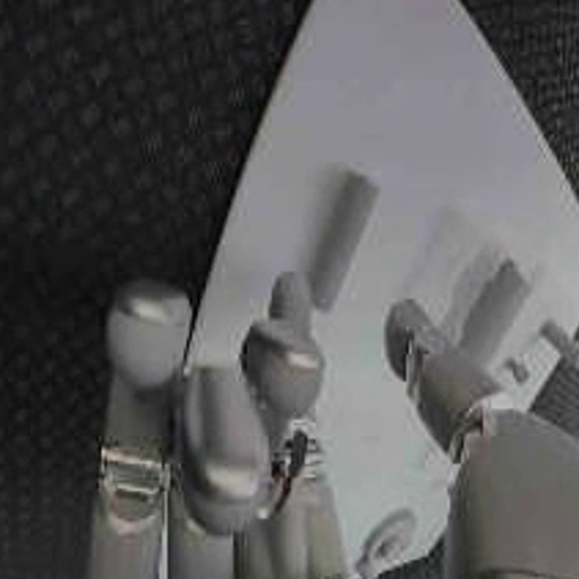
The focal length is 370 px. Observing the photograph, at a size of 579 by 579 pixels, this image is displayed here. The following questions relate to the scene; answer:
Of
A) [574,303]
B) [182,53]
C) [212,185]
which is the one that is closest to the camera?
[182,53]

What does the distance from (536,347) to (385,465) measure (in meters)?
0.17

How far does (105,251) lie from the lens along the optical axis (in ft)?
0.45

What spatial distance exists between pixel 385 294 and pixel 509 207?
0.09 metres

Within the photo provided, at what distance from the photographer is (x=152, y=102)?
124mm

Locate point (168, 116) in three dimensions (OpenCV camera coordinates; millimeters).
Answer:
(-44, -50, 128)

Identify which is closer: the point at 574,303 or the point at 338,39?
the point at 338,39

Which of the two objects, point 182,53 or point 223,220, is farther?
point 223,220

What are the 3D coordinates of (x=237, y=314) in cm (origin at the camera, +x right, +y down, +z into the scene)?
(-2.3, 0.8, 16.5)

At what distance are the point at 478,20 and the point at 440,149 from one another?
0.182 feet

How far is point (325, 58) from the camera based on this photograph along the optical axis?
133 mm

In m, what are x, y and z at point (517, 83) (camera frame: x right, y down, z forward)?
(0.118, -0.097, 0.168)

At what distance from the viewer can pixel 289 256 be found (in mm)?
163

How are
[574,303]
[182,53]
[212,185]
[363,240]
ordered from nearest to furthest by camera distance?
[182,53], [212,185], [363,240], [574,303]

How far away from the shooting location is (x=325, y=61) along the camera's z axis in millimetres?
134

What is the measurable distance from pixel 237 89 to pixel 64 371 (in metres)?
0.12

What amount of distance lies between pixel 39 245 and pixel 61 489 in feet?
0.35

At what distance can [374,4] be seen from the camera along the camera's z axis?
130mm

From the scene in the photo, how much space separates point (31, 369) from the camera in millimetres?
138

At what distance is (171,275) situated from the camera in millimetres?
149

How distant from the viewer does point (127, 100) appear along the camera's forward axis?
12.0 cm

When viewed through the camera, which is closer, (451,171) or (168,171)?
(168,171)

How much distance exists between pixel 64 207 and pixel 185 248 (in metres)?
0.05
